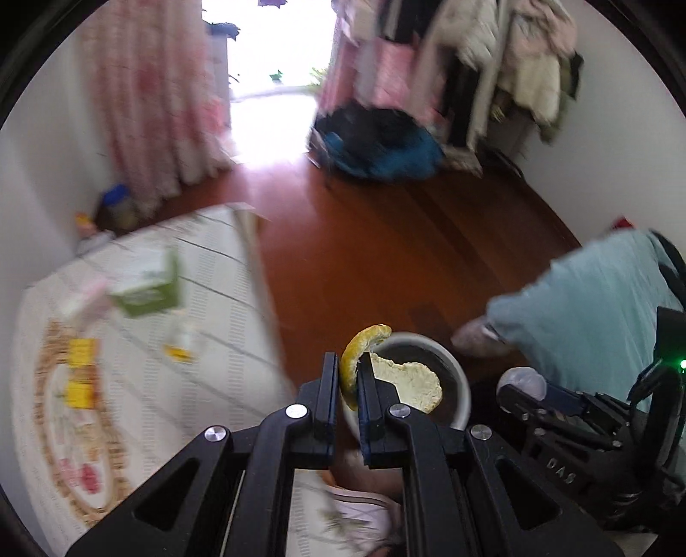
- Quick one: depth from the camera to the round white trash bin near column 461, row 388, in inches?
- Around 18.0 inches
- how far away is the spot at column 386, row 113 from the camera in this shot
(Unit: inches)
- Around 39.8 inches
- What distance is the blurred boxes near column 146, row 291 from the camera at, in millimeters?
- Around 246 millimeters
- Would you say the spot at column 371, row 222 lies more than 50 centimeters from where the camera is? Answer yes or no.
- Yes
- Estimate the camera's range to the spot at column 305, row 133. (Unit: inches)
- Around 56.5 inches
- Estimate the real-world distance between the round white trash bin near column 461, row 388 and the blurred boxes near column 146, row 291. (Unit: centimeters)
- Around 54.3 centimeters
